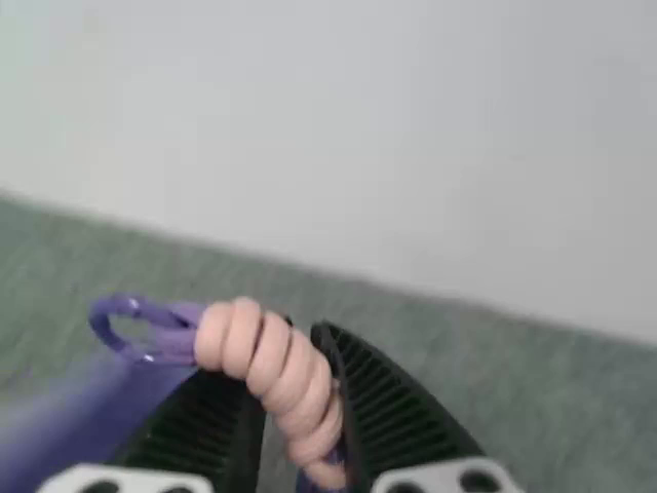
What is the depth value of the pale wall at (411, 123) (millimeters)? 297 mm
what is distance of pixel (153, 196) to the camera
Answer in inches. 15.0 in
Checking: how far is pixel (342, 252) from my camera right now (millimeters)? 374 mm
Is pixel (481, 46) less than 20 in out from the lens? Yes
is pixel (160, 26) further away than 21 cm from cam Yes
